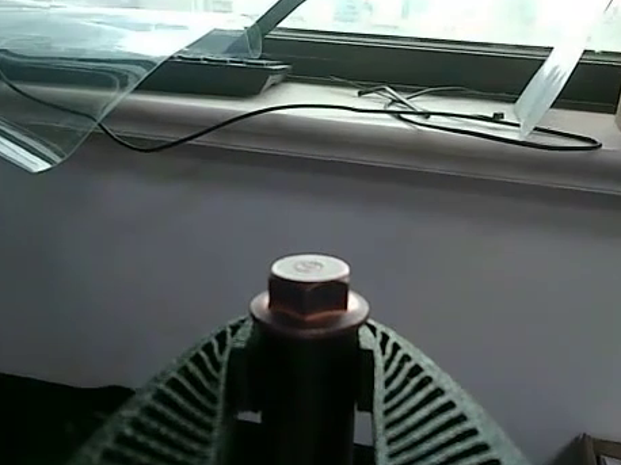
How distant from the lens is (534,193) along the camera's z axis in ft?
1.396

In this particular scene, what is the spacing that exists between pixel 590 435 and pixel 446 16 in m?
0.397

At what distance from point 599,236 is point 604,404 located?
0.135m

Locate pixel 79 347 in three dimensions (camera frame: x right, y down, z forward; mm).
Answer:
(-208, 104, 562)

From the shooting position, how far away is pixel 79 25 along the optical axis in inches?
21.53

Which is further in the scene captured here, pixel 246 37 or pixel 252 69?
pixel 246 37

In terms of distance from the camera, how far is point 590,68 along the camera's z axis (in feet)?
1.784

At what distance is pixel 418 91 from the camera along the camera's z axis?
576mm

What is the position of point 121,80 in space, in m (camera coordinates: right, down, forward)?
(-0.141, -0.114, 0.465)

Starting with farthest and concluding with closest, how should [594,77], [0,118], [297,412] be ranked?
1. [594,77]
2. [0,118]
3. [297,412]

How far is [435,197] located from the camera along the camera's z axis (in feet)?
1.454

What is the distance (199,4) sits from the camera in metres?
0.652

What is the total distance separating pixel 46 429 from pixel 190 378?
19.27 inches

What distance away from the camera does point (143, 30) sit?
21.94 inches

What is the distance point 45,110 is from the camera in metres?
0.438

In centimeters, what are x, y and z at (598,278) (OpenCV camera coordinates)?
(20.4, 3.3, 43.4)

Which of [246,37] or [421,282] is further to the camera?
[246,37]

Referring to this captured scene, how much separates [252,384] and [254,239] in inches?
14.48

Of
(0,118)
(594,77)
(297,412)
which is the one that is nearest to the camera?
(297,412)

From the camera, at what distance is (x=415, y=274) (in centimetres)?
46.6

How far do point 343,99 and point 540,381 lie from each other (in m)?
0.267

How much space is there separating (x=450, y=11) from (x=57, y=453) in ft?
1.724
